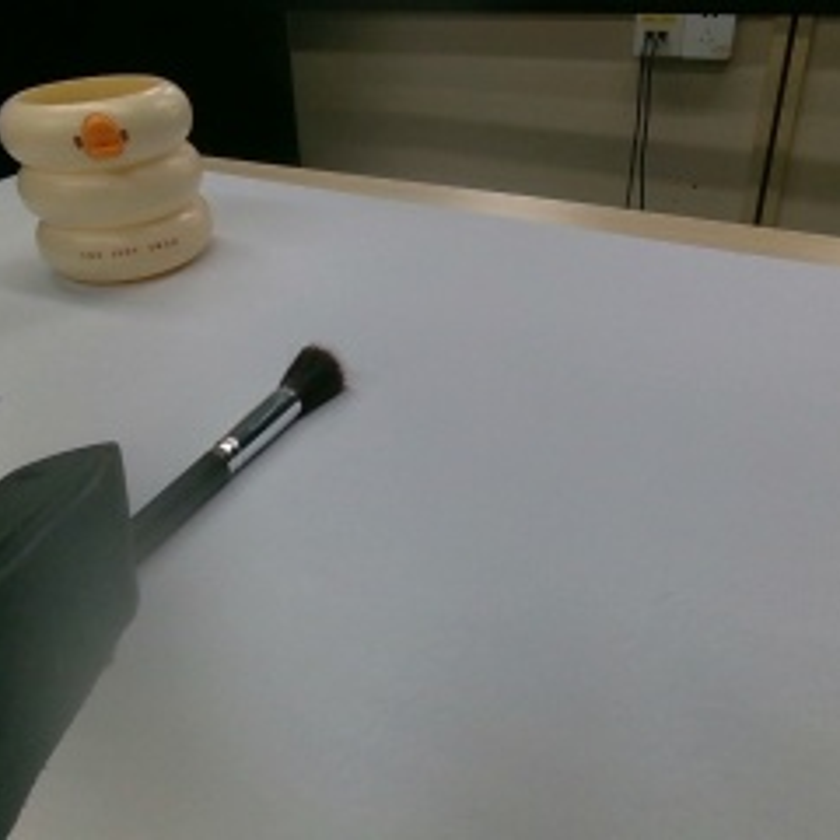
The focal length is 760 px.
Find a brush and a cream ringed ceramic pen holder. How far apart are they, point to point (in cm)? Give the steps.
Brush: pixel (309, 386), depth ≈ 31.2 cm
Cream ringed ceramic pen holder: pixel (92, 131), depth ≈ 38.4 cm
Offset in the image plane ≈ 18.1 cm
Depth offset = 38.4 - 31.2 = 7.2 cm
Straight-line distance = sqrt(offset in the image plane^2 + depth offset^2) = sqrt(18.1^2 + 7.2^2) = 19.5 cm
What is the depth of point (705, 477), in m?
0.266
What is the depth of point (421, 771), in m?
0.181
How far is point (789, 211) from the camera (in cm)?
145.5
